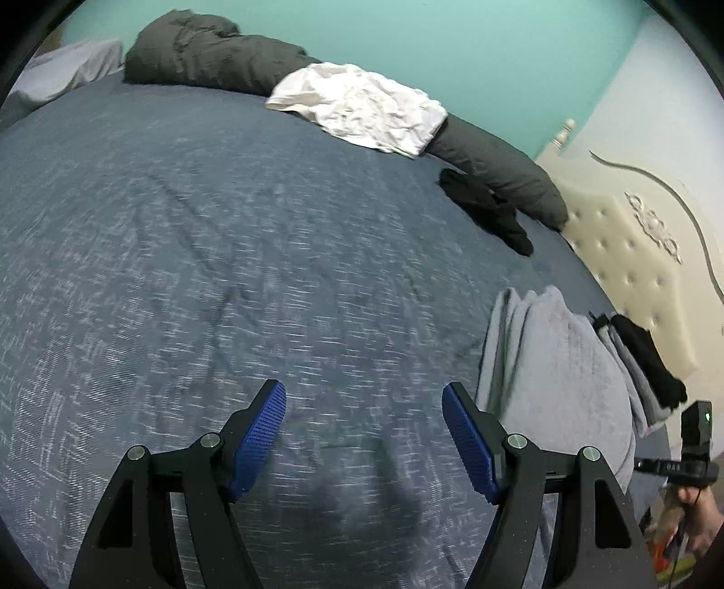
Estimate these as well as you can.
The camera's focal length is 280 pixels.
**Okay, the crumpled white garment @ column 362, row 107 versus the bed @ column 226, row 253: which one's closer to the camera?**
The bed is nearer.

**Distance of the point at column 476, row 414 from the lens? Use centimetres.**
8.5 centimetres from the camera.

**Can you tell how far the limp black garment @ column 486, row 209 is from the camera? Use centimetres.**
That's 55.3 centimetres.

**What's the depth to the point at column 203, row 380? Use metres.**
Roughly 0.151 metres from the viewpoint.

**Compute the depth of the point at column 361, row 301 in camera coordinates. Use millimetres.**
It's 257 millimetres away.

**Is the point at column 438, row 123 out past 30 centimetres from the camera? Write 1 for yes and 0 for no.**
1

